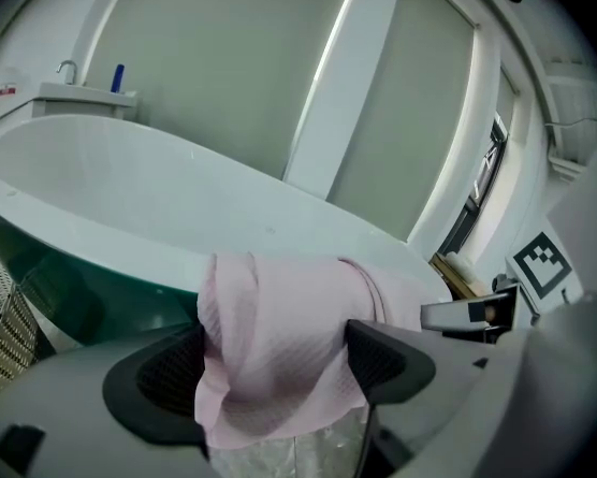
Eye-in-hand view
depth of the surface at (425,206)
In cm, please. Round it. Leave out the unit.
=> 105
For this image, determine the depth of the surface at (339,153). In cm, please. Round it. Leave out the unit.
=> 69
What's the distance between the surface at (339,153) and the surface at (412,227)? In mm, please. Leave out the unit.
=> 870
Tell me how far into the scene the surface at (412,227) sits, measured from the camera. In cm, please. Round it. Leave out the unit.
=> 113
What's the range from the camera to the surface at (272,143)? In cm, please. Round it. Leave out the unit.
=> 75
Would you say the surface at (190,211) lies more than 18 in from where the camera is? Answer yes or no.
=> yes
